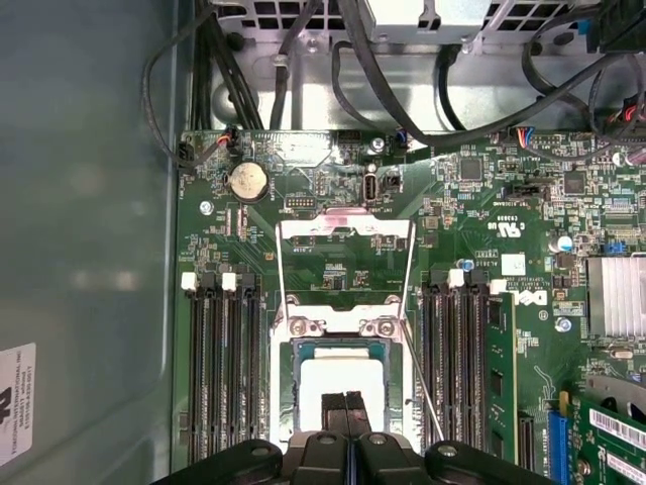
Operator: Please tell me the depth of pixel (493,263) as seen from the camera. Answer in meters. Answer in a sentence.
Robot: That's 0.219 metres.
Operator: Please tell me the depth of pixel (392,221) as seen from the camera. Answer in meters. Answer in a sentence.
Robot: That's 0.216 metres.
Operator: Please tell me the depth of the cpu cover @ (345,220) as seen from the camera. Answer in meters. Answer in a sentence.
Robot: That's 0.218 metres.
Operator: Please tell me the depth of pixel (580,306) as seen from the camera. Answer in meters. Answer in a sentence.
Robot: That's 0.217 metres.
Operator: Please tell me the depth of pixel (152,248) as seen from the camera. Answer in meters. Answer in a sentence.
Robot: That's 0.197 metres.
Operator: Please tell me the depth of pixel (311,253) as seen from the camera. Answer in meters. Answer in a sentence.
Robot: That's 0.219 metres.
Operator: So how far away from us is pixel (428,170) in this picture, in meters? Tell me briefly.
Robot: Close to 0.222 metres.
